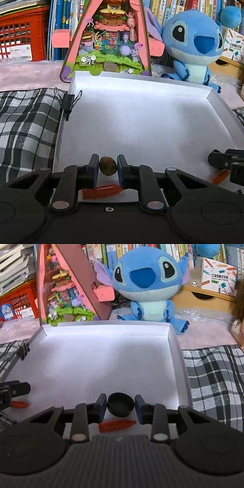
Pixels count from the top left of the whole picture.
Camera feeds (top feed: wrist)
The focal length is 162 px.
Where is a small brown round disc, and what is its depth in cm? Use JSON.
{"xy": [107, 167], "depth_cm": 14.3}
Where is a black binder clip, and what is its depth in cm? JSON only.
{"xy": [68, 103], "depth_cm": 20.3}
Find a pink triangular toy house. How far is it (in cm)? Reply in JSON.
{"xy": [107, 36], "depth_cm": 26.8}
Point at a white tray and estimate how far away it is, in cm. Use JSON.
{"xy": [140, 78], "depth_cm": 28.4}
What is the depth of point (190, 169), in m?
0.19
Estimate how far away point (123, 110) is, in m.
0.25
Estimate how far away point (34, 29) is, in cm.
29.2
